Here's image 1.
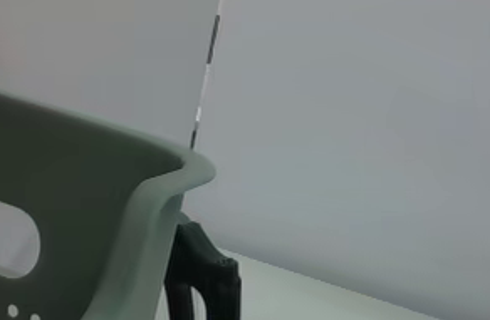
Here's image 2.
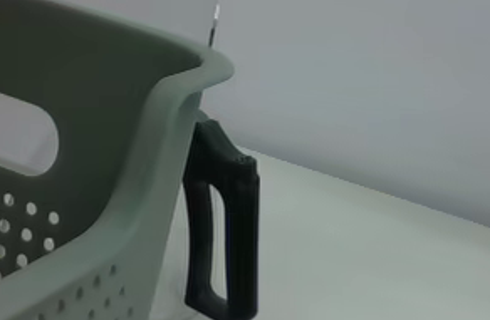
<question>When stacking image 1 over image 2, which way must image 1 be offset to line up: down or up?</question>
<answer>up</answer>
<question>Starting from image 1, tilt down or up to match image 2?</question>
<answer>down</answer>
